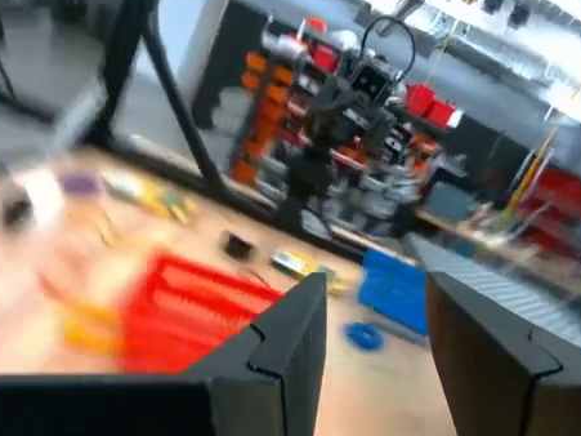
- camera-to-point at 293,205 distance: 0.771 m
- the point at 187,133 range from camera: 0.738 m
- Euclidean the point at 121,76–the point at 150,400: 0.772 m
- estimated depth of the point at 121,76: 0.718 m
